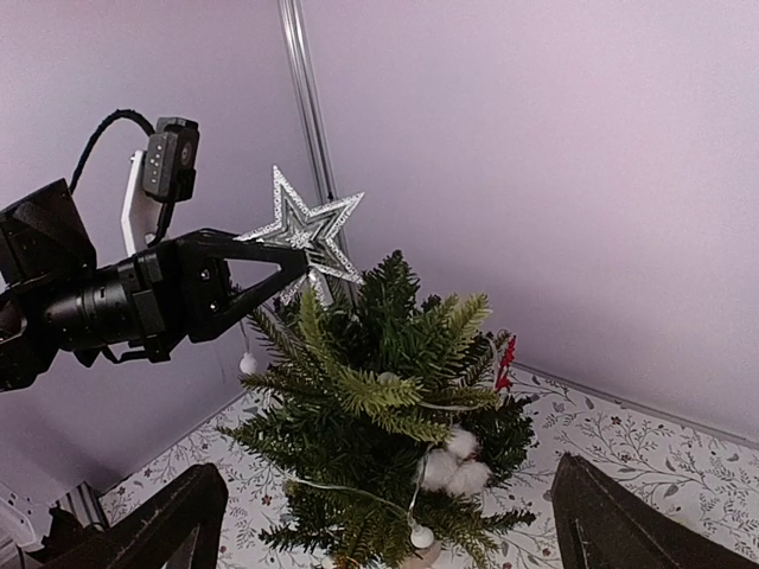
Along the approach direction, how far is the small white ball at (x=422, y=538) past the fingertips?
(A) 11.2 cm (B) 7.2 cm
B
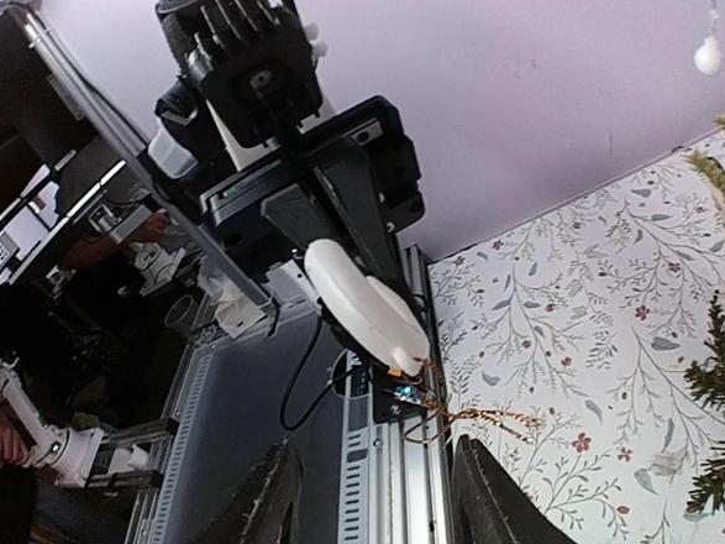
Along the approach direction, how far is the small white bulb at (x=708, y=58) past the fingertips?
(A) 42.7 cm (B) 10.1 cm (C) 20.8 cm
B
